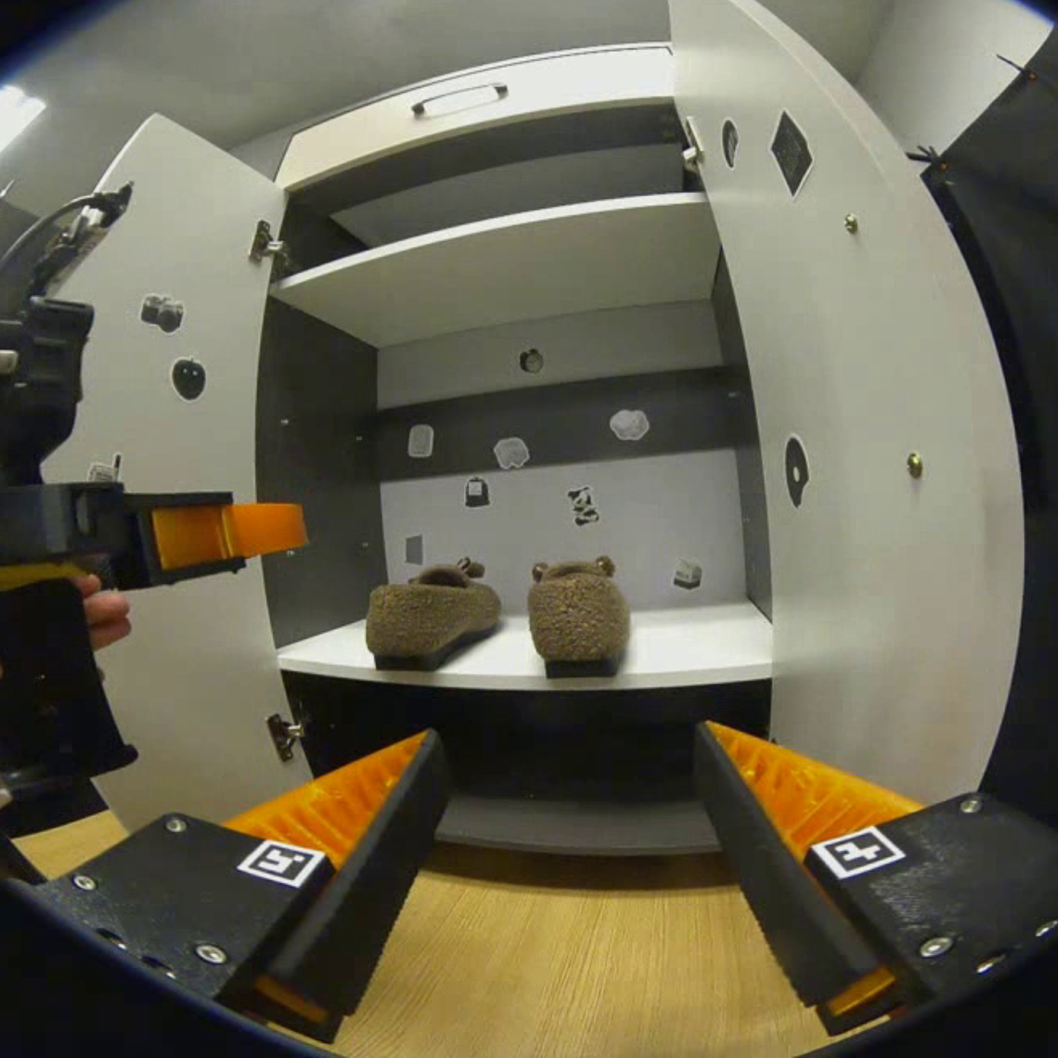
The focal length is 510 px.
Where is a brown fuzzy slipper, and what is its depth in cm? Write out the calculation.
Pixel: (578, 602)
Endpoints: (530, 621), (629, 613)
Size in pixels = sqrt((629 - 530)**2 + (621 - 613)**2) = 99 px
Physical size ~ 7.7 cm
Distance from the camera = focal length * physical size / size in pixels = 510 * 7.7 / 99 = 39.7 cm
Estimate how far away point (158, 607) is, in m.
0.304
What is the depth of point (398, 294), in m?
0.547
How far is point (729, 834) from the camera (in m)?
0.095
